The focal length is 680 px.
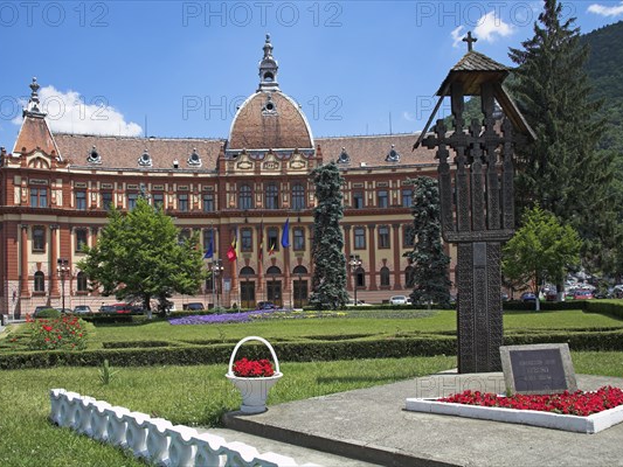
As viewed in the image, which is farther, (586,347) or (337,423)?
(586,347)

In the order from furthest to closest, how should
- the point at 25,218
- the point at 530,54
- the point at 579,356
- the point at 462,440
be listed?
1. the point at 25,218
2. the point at 530,54
3. the point at 579,356
4. the point at 462,440

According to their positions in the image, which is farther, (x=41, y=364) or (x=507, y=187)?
(x=41, y=364)

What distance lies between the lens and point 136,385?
57.5 feet

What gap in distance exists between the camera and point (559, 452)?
903 centimetres

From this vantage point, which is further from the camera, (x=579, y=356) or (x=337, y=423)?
(x=579, y=356)

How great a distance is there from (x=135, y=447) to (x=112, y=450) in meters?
0.53

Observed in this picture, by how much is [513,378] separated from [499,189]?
5.68 m

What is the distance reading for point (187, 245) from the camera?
53.6m

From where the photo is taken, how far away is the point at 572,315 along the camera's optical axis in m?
40.2

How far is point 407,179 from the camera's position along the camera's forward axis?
68.7 meters

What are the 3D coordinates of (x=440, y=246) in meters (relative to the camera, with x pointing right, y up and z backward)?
(10.04, -1.05, -53.14)

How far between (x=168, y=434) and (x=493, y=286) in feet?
28.8

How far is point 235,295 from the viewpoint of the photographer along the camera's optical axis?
68287 millimetres

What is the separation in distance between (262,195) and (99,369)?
50.7 metres

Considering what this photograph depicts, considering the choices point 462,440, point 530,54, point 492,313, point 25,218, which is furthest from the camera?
point 25,218

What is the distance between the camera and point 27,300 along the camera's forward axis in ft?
207

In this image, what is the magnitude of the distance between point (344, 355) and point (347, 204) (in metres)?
50.1

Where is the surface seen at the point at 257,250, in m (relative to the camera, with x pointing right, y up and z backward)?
(-5.56, -1.75, -69.90)

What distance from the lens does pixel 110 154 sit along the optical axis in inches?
2783

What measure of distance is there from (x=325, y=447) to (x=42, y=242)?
199ft

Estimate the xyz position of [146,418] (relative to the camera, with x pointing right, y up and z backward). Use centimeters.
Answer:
(-247, -278, -1009)

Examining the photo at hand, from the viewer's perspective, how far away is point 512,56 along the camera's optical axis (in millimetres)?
54895
